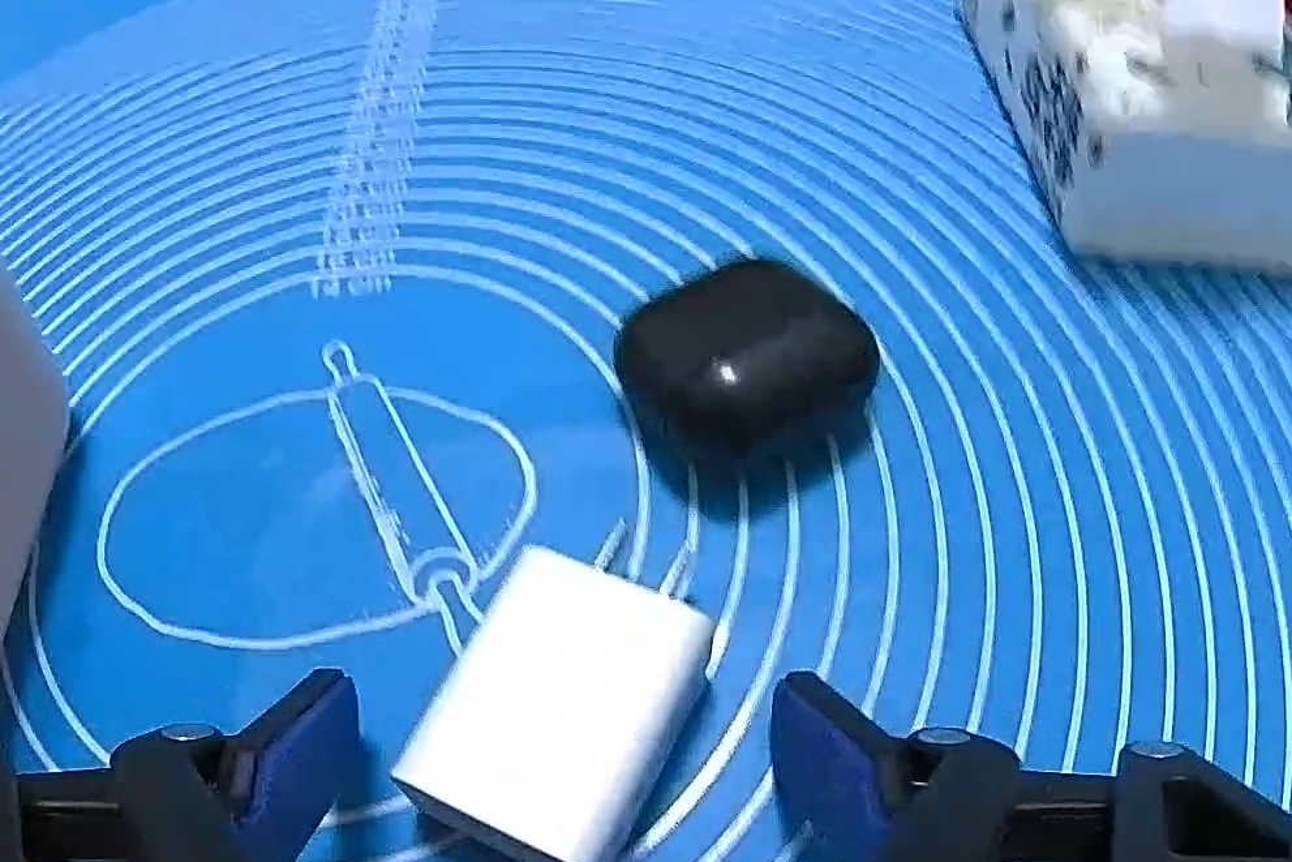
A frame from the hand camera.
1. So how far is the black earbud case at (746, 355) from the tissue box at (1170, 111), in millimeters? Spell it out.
One hundred twenty-one millimetres.
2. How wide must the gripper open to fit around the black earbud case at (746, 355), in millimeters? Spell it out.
Forty-seven millimetres.
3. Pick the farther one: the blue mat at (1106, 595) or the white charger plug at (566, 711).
The blue mat.
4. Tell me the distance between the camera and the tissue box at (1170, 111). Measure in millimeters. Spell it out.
One hundred eighty-five millimetres.
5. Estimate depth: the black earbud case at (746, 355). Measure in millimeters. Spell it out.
One hundred eighty-four millimetres.
